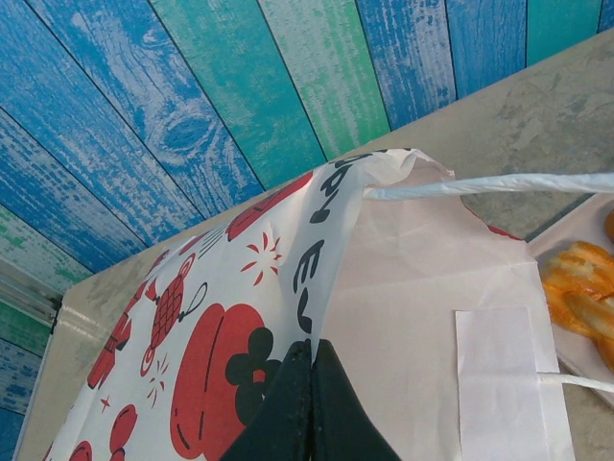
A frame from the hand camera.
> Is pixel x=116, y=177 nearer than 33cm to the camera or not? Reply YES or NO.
NO
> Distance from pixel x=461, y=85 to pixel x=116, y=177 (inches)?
17.9in
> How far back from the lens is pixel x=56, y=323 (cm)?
51.0cm
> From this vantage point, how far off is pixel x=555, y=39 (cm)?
46.6cm
